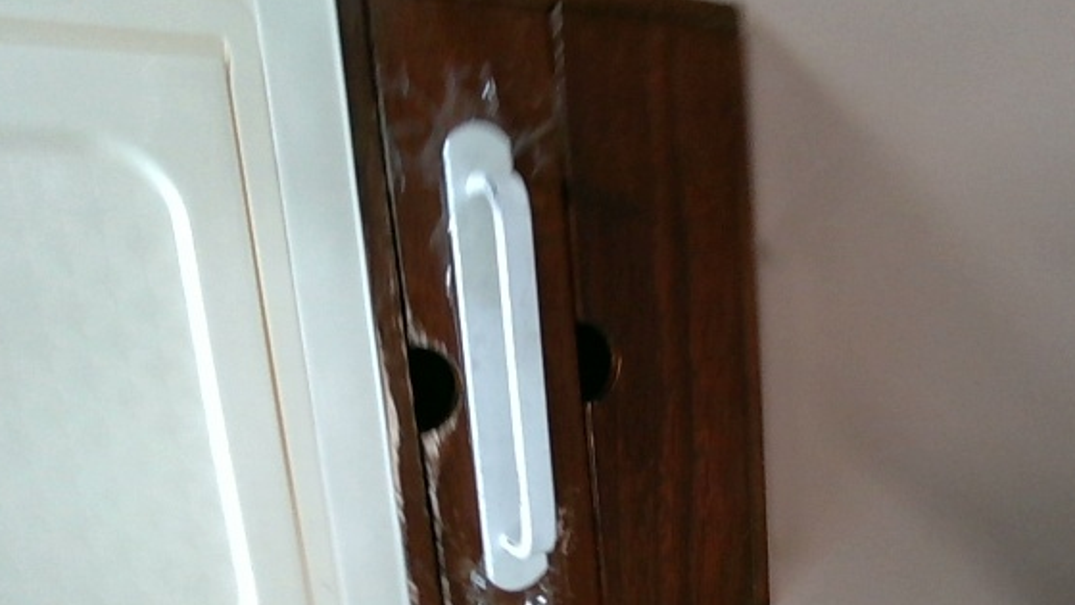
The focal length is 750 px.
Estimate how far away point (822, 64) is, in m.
0.354
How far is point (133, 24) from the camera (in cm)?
24.5
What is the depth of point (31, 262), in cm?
24.3
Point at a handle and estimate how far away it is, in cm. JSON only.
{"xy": [486, 194], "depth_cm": 30.7}
